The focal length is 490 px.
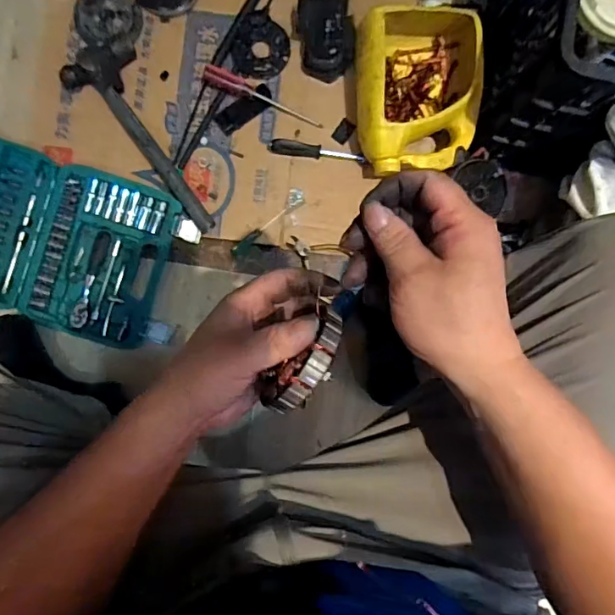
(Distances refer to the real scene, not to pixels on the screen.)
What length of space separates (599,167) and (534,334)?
40.4 cm

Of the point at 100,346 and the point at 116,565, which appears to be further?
the point at 100,346

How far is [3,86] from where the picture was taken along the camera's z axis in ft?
2.60

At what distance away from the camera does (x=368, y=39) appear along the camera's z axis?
72.5 cm

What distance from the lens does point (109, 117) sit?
31.55 inches

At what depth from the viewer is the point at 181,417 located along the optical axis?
12.59 inches

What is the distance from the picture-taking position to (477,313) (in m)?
0.27

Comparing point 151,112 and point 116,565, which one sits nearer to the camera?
point 116,565

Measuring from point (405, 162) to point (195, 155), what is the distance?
0.33 meters

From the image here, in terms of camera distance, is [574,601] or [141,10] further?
[141,10]

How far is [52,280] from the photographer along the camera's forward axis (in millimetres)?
760

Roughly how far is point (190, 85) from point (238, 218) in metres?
0.24

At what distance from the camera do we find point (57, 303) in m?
0.76

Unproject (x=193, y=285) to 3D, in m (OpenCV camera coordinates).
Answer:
(-0.188, -0.036, 0.798)

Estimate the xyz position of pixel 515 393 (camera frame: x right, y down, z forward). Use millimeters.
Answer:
(113, 47, 269)

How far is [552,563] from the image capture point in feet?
0.94

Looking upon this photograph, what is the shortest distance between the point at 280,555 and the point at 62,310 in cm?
58.1

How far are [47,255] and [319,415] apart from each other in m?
0.50

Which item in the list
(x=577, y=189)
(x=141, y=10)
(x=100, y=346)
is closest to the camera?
(x=577, y=189)

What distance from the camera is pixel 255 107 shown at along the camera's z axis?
80.5cm

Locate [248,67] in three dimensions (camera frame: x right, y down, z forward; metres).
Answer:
(-0.097, -0.388, 0.810)

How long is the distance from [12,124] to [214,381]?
0.72 metres

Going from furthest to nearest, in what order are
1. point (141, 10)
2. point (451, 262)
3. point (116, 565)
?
1. point (141, 10)
2. point (116, 565)
3. point (451, 262)
